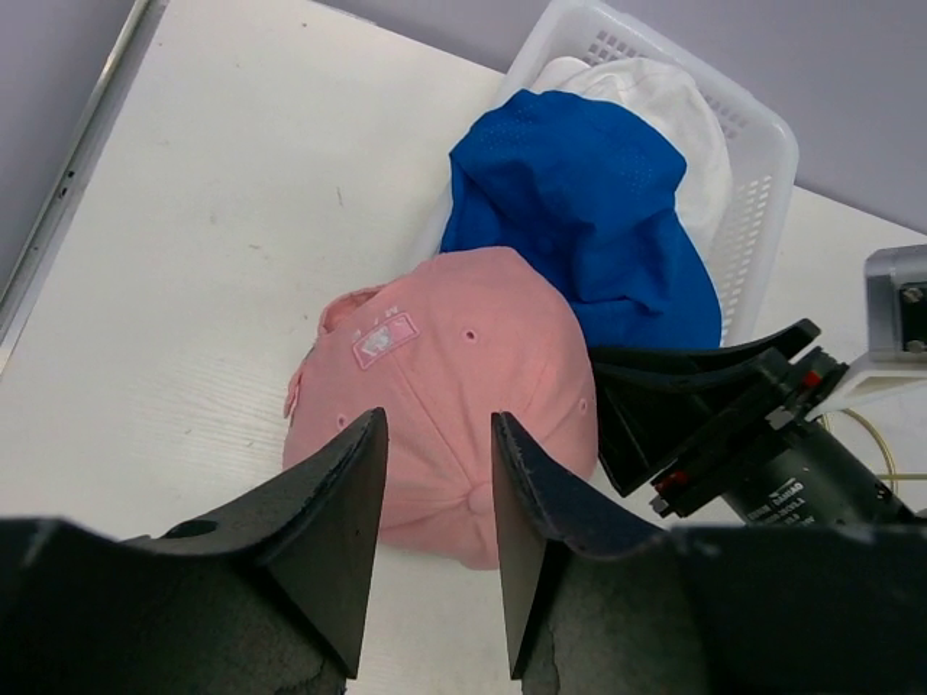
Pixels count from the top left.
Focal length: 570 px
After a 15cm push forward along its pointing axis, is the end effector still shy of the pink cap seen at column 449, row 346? nope
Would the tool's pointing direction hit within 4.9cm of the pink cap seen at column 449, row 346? nope
